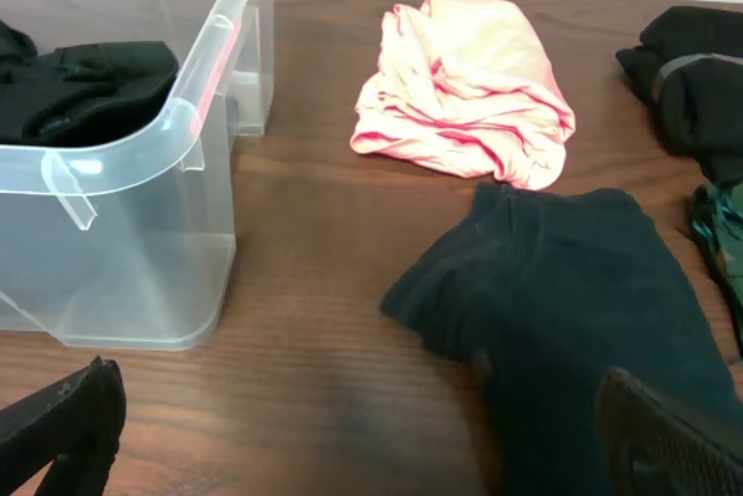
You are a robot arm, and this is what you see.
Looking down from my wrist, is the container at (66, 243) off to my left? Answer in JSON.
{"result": true}
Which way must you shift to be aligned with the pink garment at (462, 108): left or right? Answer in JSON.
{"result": "right"}
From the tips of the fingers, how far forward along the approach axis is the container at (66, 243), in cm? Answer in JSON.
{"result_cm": 6.9}
